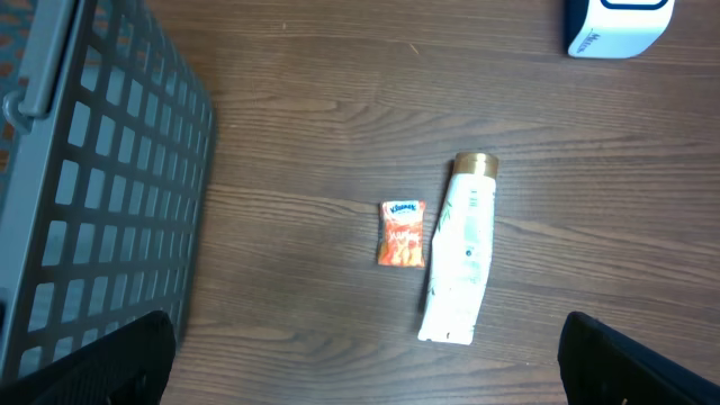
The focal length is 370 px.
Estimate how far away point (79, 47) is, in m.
0.206
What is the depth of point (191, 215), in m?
0.411
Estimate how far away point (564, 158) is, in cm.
43.8
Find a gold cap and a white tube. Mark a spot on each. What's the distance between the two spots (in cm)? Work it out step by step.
Gold cap: at (474, 163), depth ≈ 40.9 cm
White tube: at (464, 234), depth ≈ 39.7 cm
Gap across the image ≈ 8.0 cm
Depth gap = 40.9 − 39.7 = 1.2 cm
Straight-line distance = √(gap across the image² + depth gap²) = √(8.0² + 1.2²) = 8.1 cm
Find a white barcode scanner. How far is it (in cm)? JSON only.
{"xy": [613, 27], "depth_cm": 39.9}
